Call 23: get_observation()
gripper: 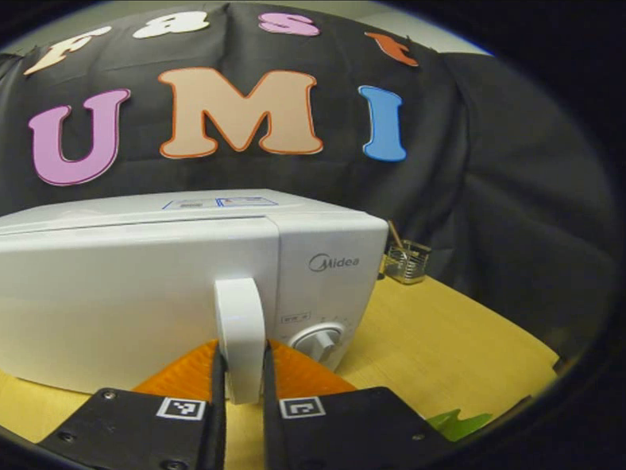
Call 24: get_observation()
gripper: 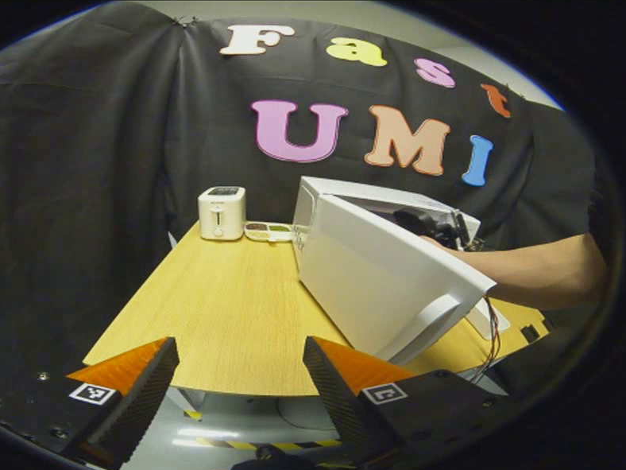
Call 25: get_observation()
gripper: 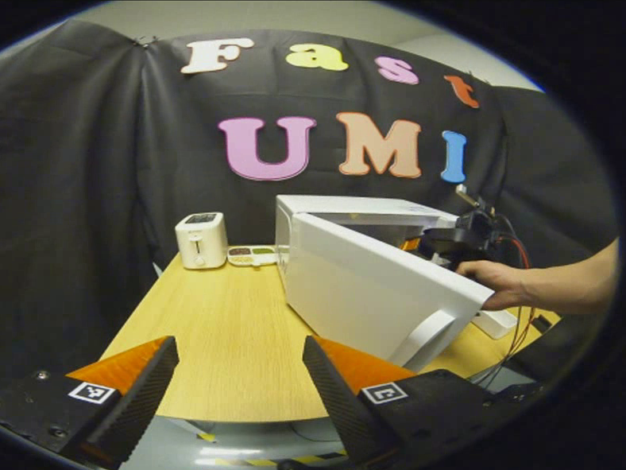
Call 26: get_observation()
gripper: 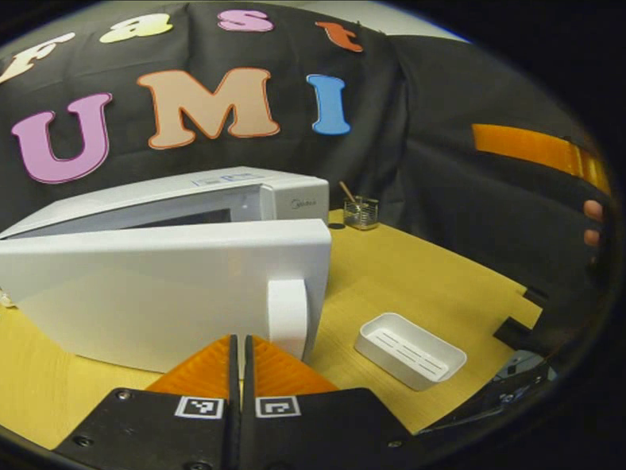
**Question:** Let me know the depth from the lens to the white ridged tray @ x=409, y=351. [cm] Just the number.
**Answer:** 28.0

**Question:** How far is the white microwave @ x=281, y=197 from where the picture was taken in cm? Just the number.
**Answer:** 25.5

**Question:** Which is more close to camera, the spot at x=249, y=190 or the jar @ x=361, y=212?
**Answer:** spot at x=249, y=190

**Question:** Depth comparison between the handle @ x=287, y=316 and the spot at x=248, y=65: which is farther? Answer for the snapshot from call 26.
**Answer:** spot at x=248, y=65

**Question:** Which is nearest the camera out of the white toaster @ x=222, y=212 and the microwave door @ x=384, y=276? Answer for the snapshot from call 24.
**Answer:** microwave door

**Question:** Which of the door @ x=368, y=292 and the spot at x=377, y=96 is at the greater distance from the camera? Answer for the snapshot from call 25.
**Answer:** spot at x=377, y=96

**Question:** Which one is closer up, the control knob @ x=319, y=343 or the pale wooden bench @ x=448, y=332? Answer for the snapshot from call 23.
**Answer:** control knob

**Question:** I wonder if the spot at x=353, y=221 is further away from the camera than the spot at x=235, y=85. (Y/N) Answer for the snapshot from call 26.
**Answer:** Y.

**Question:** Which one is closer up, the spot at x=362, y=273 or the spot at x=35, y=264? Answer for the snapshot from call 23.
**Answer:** spot at x=35, y=264

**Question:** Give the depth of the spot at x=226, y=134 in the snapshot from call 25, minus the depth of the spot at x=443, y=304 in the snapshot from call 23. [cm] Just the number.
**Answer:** 27.2

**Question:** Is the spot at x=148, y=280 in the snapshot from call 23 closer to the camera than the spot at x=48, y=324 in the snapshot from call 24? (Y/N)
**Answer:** Y.

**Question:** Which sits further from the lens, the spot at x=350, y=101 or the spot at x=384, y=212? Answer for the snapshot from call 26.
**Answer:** spot at x=384, y=212

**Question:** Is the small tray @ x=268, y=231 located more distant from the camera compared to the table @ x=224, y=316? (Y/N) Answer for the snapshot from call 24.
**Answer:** Y.

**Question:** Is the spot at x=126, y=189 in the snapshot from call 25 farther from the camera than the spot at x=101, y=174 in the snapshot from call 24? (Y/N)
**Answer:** Y.

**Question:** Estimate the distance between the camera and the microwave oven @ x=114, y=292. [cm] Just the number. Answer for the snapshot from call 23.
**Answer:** 9.6

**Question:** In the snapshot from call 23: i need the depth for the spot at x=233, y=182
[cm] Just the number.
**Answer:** 50.6

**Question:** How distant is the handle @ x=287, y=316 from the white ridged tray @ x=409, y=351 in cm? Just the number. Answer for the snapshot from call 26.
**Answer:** 23.3

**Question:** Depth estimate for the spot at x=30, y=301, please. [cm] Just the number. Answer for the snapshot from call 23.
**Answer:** 7.3

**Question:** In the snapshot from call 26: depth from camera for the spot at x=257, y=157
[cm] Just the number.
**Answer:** 64.4

